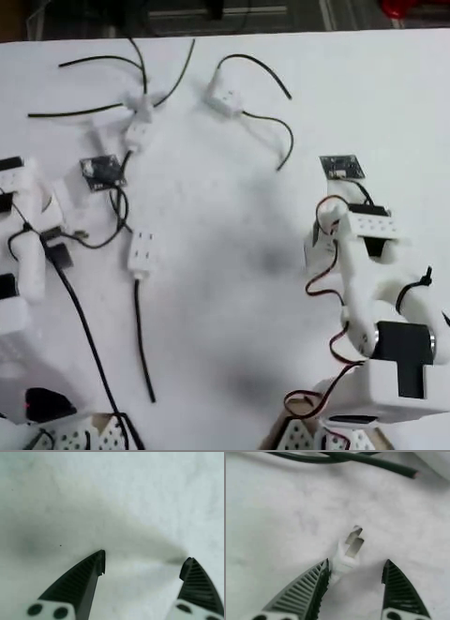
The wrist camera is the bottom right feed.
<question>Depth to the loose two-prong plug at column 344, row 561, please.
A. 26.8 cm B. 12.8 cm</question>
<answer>B</answer>
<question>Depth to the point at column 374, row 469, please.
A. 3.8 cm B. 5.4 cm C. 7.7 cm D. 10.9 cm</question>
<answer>D</answer>
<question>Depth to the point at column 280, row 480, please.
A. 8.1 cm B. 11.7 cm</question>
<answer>B</answer>
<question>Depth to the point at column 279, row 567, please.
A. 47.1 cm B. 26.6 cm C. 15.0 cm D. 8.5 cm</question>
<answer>C</answer>
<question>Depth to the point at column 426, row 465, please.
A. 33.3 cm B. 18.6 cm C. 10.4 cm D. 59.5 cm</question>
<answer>C</answer>
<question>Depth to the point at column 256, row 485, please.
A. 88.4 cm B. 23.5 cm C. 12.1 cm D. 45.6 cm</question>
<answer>C</answer>
